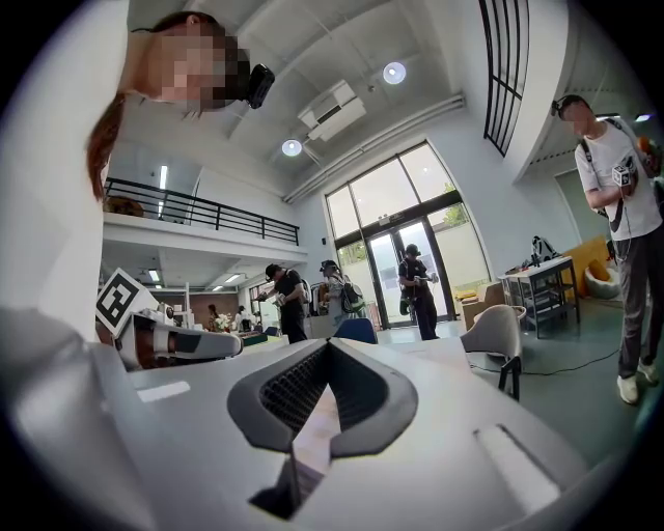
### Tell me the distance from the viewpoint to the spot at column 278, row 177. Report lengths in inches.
205.5 in

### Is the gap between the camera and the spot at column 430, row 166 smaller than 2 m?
no

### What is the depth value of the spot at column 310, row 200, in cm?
524.4 cm

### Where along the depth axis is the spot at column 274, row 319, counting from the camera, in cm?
598.1 cm

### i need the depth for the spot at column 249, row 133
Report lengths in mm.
3553 mm

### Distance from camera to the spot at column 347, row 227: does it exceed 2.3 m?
yes

